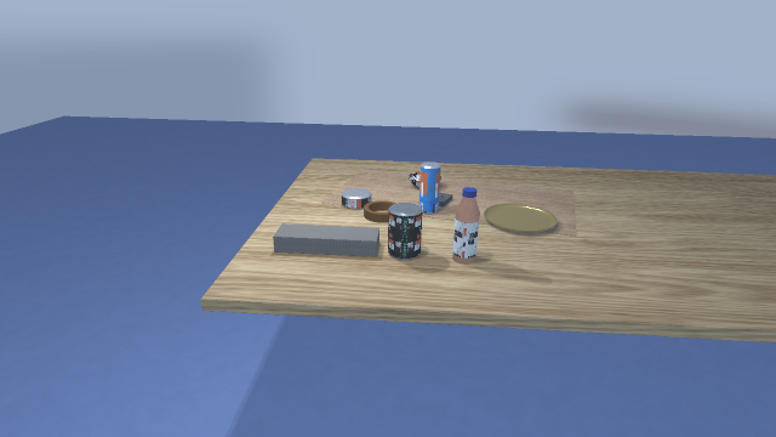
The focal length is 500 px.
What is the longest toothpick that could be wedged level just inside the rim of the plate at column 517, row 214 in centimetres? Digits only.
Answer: 18
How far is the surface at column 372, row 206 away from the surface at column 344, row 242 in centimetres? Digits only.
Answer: 27
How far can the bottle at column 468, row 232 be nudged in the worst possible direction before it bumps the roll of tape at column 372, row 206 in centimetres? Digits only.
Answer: 23
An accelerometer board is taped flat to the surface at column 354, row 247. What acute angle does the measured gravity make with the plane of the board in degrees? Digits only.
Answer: 1
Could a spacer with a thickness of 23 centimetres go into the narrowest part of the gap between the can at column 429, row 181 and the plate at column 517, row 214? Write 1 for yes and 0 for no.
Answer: 0
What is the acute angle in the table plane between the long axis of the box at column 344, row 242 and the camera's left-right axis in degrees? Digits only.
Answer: 4
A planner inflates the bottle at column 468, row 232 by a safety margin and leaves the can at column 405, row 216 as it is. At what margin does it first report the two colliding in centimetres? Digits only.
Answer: 7
